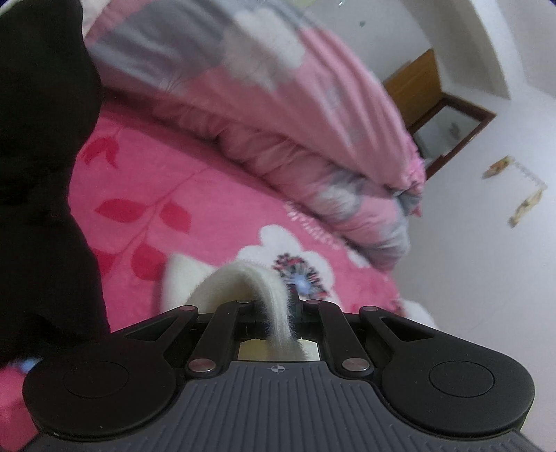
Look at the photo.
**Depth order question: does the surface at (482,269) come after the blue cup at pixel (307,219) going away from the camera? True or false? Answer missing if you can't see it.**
missing

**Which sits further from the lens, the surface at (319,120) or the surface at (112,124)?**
the surface at (319,120)

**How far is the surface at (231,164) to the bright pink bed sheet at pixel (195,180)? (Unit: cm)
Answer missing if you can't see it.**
14.5 cm

